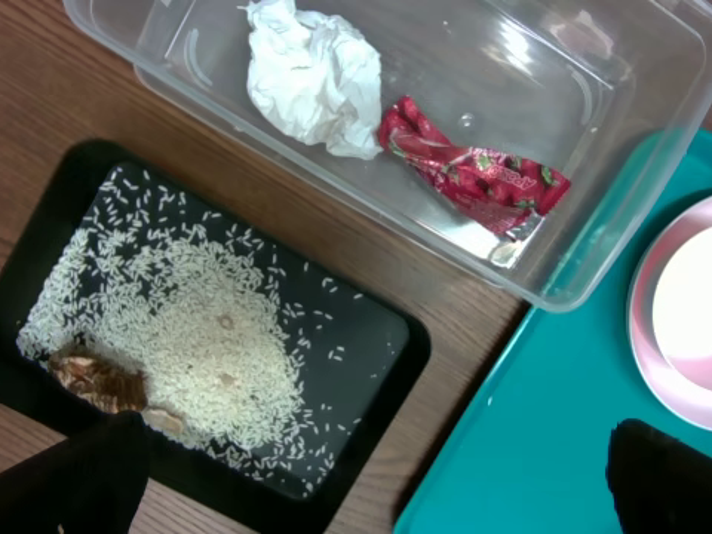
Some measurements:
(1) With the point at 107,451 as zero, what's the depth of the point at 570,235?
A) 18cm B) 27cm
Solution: B) 27cm
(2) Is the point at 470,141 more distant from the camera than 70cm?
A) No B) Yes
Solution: A) No
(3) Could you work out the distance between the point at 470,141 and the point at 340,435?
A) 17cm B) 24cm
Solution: B) 24cm
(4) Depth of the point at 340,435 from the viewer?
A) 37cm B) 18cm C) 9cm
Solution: A) 37cm
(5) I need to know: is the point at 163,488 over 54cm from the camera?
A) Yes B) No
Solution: B) No
